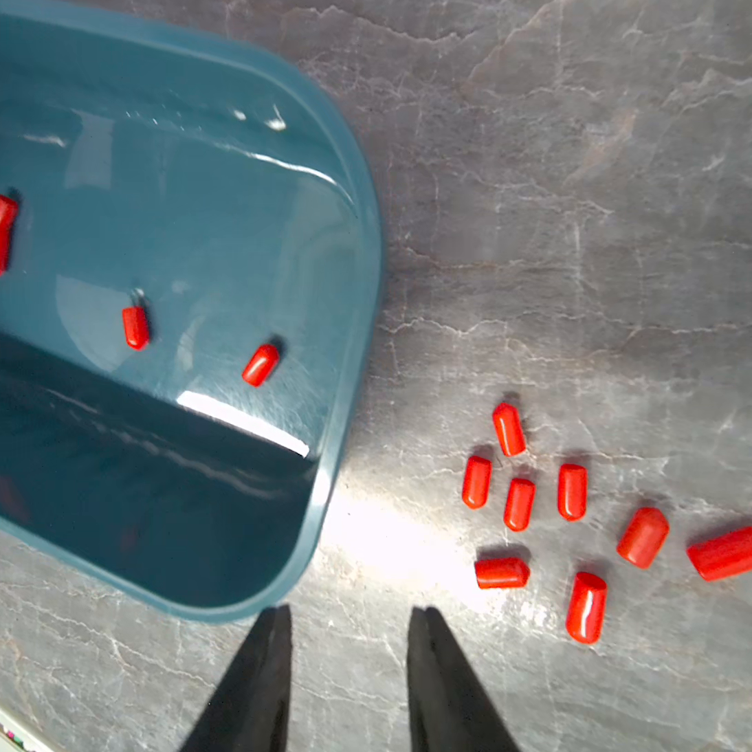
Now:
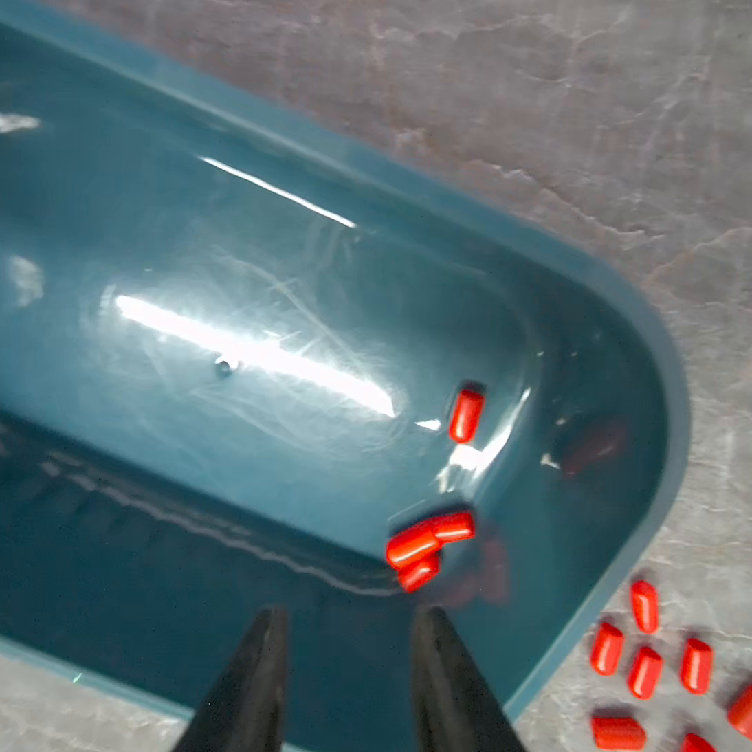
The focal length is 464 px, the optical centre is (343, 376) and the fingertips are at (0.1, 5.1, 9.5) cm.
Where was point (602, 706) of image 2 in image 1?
[487, 548]
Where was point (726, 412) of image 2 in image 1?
[569, 205]
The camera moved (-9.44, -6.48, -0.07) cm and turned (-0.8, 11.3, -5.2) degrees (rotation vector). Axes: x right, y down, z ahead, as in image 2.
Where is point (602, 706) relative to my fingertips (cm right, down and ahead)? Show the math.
In image 1: (487, 548)
Lens distortion: small
With the camera's turn undone = (487, 548) rotated by (0.8, -11.3, 5.2) degrees = (376, 542)
Shift in x = 376 − 602 = -226 px
Pixels from centre = 376 − 343 = 33 px
Depth = (focal length × move right − pixels from centre × move ahead) / shift = (464 × (-9.44) − 33 × (-0.07)) / (-226) = (-4380.16 − (-2.31)) / (-226) = -4377.85 / (-226) = 19.4 cm
Right of the camera ≈ 10.8 cm
Down from the camera ≈ 12.9 cm
Offset = (right, down, depth) − fingertips = (10.8, 12.9, 19.4) − (0.1, 5.1, 9.5) = (10.7, 7.8, 9.9) cm
Would the fingertips close on that exact spot? no
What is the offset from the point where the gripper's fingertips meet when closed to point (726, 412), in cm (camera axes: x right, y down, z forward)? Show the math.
In image 1: (569, 205)
Lens distortion: small
With the camera's turn undone = (569, 205) rotated by (0.8, -11.3, 5.2) degrees = (479, 226)
Shift in x = 479 − 726 = -247 px
Pixels from centre = 479 − 343 = 136 px
Depth = (focal length × move right − pixels from centre × move ahead) / shift = (464 × (-9.44) − 136 × (-0.07)) / (-247) = (-4380.16 − (-9.52)) / (-247) = -4370.64 / (-247) = 17.7 cm
Right of the camera = (x − centre x) × depth / focal length = (726 − 343) × 17.7 / 464 = 14.6 cm
Down from the camera = (y − centre y) × depth / focal length = (412 − 376) × 17.7 / 464 = 1.4 cm
Offset = (right, down, depth) − fingertips = (14.6, 1.4, 17.7) − (0.1, 5.1, 9.5) = (14.5, -3.7, 8.2) cm
Would the fingertips close on that exact spot? no
